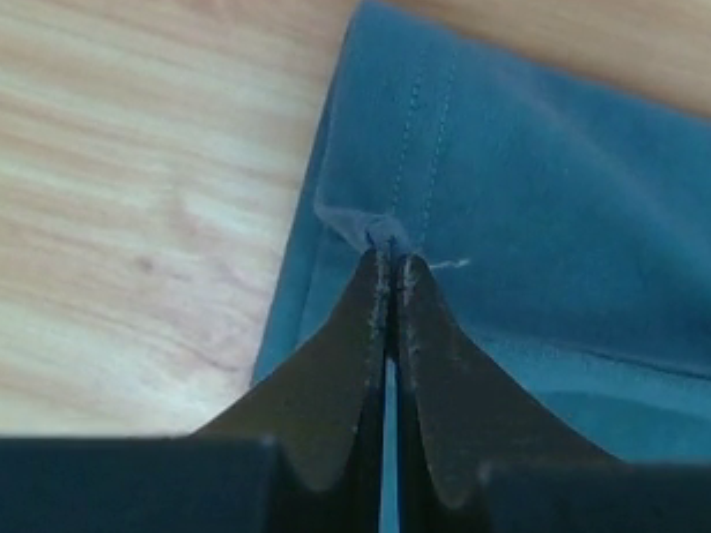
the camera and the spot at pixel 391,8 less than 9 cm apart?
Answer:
no
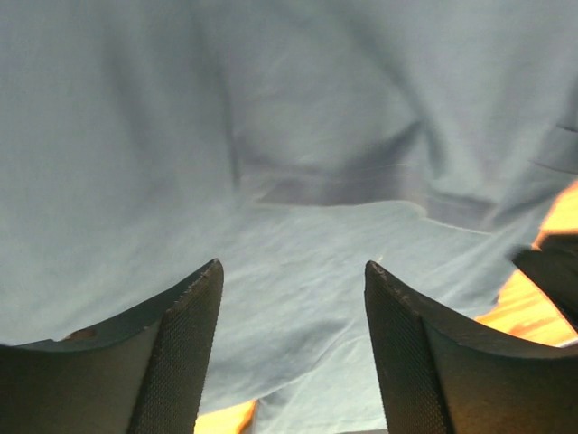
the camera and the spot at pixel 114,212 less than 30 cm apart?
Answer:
yes
